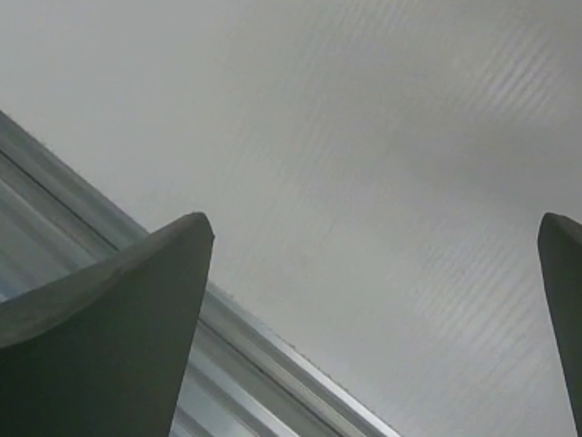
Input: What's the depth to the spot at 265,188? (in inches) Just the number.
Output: 13.3
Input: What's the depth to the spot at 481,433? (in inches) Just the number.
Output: 12.2
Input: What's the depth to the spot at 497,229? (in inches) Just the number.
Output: 11.3
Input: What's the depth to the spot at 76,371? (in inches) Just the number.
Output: 3.6
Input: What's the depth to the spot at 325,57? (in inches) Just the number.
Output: 12.2
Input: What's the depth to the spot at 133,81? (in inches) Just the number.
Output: 14.2
